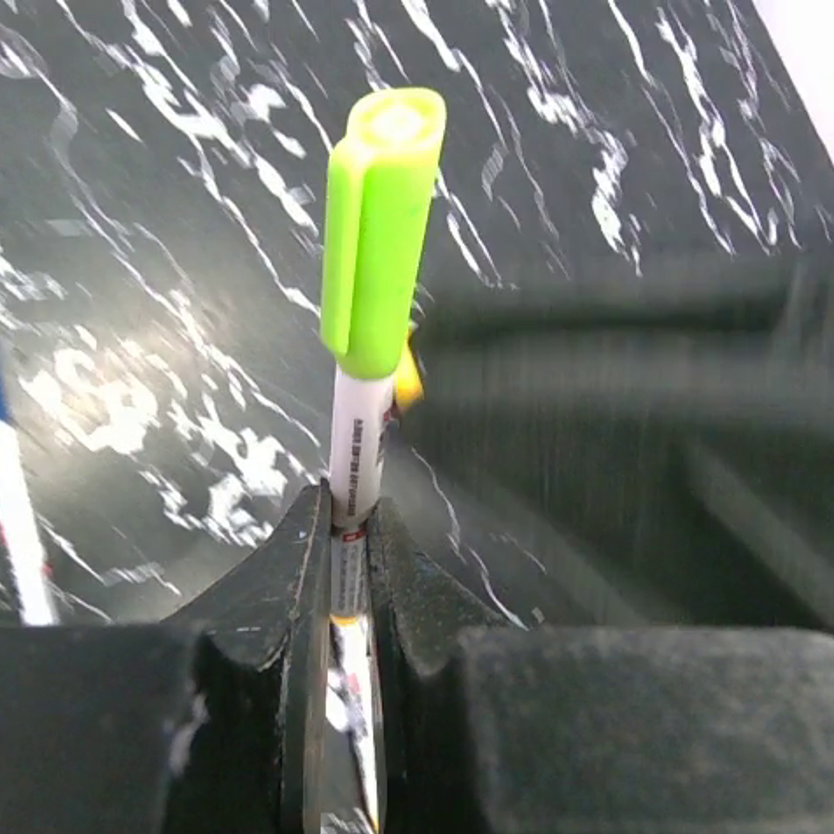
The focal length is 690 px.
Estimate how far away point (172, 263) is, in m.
0.265
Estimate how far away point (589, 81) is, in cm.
38.9
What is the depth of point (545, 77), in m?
0.373
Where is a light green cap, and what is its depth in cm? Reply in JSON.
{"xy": [382, 167], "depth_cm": 7.9}
